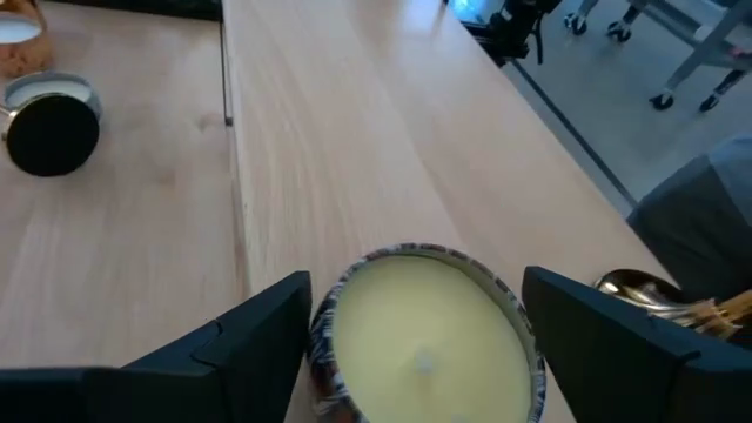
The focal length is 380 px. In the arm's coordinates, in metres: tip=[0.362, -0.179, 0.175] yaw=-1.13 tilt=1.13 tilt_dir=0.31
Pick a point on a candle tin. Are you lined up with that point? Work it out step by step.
Candle tin: pixel (330, 403)
Going straight down, the gripper lands at: (413, 281)
Error right in the picture ~ -0.021 m
Error up in the picture ~ -0.035 m
Picture right, in the arm's axes = (cos(yaw), sin(yaw)) = (cos(-1.13), sin(-1.13)) = (0.427, -0.904)
Picture up, in the arm's axes = (-sin(yaw), cos(yaw)) = (0.904, 0.427)
Move = error right * picture right + error up * picture up = -0.021 * (0.427, -0.904) + (-0.035) * (0.904, 0.427) = (-0.041, 0.004) m
New position = tip + move = (0.362, -0.179) + (-0.041, 0.004) = (0.321, -0.175) m
Length of the move = sqrt((-0.041)**2 + 0.004**2) = 0.041 m
Lined up (within 0.02 m)? 0.041 >= 0.02, so no
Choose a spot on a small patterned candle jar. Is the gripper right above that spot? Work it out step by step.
Small patterned candle jar: pixel (424, 356)
Going straight down, the gripper lands at: (413, 281)
Error right in the picture ~ 0.001 m
Error up in the picture ~ -0.022 m
Picture right, in the arm's axes = (cos(yaw), sin(yaw)) = (cos(-1.13), sin(-1.13)) = (0.427, -0.904)
Picture up, in the arm's axes = (-sin(yaw), cos(yaw)) = (0.904, 0.427)
Move = error right * picture right + error up * picture up = 0.001 * (0.427, -0.904) + (-0.022) * (0.904, 0.427) = (-0.019, -0.010) m
New position = tip + move = (0.362, -0.179) + (-0.019, -0.010) = (0.343, -0.189) m
Length of the move = sqrt((-0.019)**2 + (-0.010)**2) = 0.021 m
Lined up (within 0.02 m)? 0.021 >= 0.02, so no
